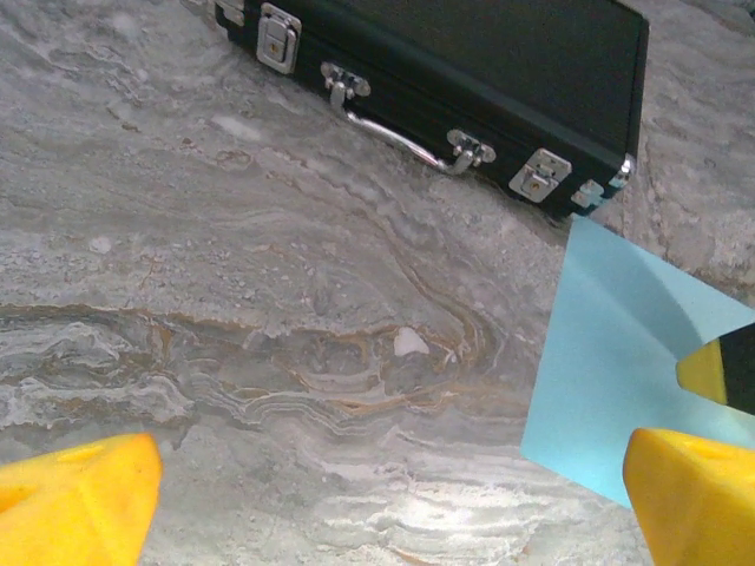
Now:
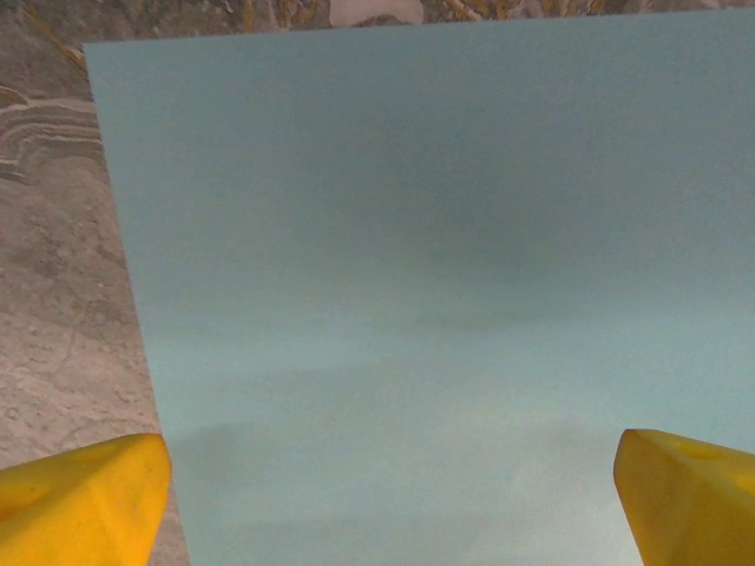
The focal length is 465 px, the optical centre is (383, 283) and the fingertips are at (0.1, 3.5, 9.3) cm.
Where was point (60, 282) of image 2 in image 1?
[272, 485]
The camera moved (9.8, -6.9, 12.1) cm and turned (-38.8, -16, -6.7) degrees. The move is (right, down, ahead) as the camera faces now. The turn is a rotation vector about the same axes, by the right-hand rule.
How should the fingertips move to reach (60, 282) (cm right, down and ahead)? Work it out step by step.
In image 1: (272, 485)
Lens distortion: small
With the camera's turn undone = (272, 485) rotated by (38.8, 16, 6.7) degrees = (408, 148)
Parallax in x = 408 − 60 = 348 px
Pixels from centre = 408 − 383 = 25 px
Depth = (focal length × move right − pixels from centre × move ahead) ÷ parallax = (465 × 9.8 − 25 × 12.1) ÷ 348 = (4557 − 302.5) ÷ 348 = 4254.5 ÷ 348 = 12.2 cm
Right of the camera = (x − centre x) × depth ÷ focal length = (60 − 383) × 12.2 ÷ 465 = -8.5 cm
Down from the camera = (y − centre y) × depth ÷ focal length = (282 − 283) × 12.2 ÷ 465 = 0.0 cm
Offset = (right, down, depth) − fingertips = (-8.5, 0.0, 12.2) − (0.1, 3.5, 9.3) = (-8.6, -3.5, 2.9) cm
Between the fingers? no
